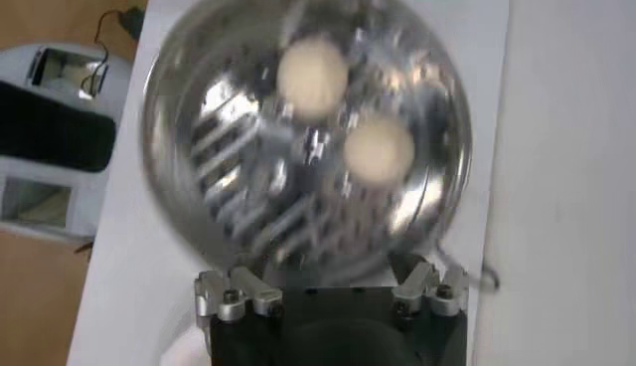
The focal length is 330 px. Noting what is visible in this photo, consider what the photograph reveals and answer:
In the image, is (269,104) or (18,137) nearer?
(269,104)

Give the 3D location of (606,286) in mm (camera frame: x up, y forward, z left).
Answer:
(-165, 546, -483)

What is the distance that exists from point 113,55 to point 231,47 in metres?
0.88

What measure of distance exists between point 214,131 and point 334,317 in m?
0.26

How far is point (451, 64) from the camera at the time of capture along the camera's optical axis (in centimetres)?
30.6

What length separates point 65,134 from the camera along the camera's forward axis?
0.83 meters

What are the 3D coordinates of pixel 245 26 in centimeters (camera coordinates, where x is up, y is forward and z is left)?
(16.6, 33.4, 7.6)

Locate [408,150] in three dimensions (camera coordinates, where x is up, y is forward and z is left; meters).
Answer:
(0.039, 0.331, -0.090)

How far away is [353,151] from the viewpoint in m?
0.34

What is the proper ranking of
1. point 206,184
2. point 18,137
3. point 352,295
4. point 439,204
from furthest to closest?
point 18,137 → point 206,184 → point 439,204 → point 352,295

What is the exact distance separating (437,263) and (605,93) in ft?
1.46

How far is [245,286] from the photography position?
0.16 meters

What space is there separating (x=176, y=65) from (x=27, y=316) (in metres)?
1.27

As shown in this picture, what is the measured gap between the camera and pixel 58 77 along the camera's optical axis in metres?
1.01

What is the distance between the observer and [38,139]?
77.8cm

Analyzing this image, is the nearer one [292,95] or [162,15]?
[292,95]

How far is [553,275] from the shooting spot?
0.54 meters

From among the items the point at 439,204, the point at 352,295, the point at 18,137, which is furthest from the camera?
the point at 18,137

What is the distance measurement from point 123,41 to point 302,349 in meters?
1.39

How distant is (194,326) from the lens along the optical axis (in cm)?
44.4

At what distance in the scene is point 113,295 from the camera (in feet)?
1.49

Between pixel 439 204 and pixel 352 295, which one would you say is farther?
pixel 439 204

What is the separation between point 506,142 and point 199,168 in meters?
0.50
